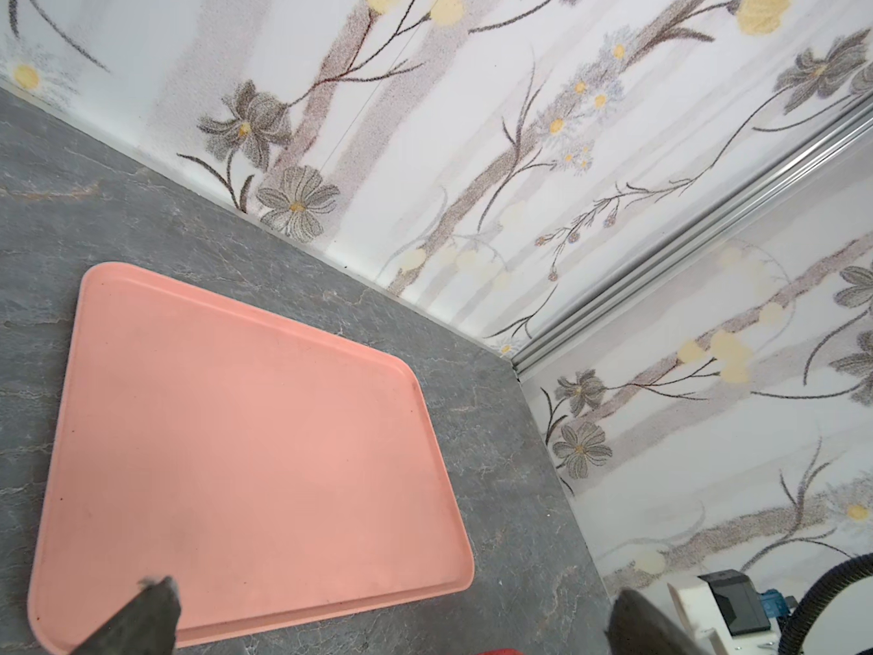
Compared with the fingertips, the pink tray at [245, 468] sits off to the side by 114 mm to the left.
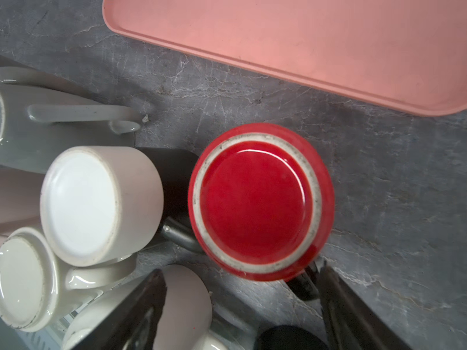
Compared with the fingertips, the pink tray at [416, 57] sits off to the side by 141 mm to the right.
